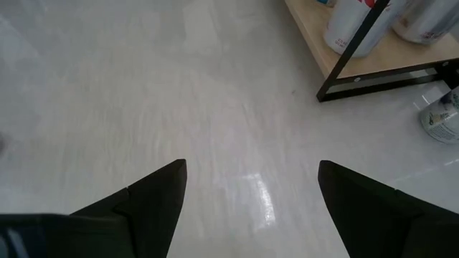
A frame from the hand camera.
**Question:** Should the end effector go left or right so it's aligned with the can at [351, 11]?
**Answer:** Should be right.

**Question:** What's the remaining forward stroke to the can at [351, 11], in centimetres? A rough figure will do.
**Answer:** I'd say 17 cm.

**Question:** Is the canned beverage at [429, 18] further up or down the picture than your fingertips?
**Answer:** In the picture, the canned beverage at [429, 18] appears further up.

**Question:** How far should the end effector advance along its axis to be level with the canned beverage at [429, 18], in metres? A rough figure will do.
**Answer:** 0.20 m or so.

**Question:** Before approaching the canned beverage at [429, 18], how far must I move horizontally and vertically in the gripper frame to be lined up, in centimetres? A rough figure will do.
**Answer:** The gripper should go 22 cm right and 8 cm up.

